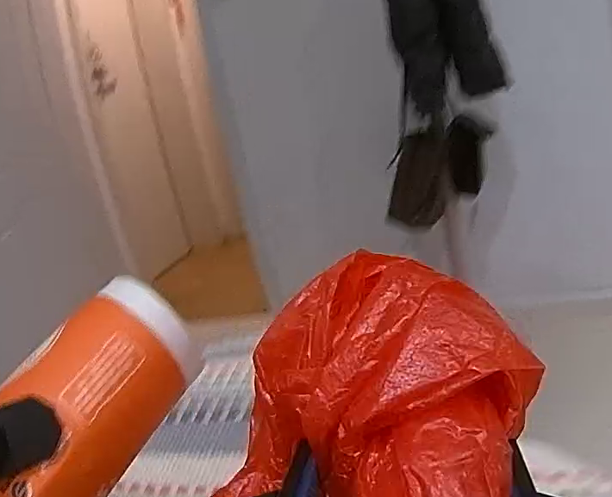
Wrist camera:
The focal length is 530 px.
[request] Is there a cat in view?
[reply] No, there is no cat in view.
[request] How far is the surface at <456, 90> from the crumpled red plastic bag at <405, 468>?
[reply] 1.286 meters
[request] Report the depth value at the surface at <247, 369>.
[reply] 0.416 meters
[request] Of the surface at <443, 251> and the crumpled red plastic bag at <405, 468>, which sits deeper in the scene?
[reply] the surface at <443, 251>
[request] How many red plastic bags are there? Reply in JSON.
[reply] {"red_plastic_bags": 1}
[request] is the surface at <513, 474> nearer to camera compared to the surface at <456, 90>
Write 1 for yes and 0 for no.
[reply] 1
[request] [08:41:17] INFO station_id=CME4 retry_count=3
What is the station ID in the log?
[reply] CME4
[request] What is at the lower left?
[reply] An orange container with a white cap
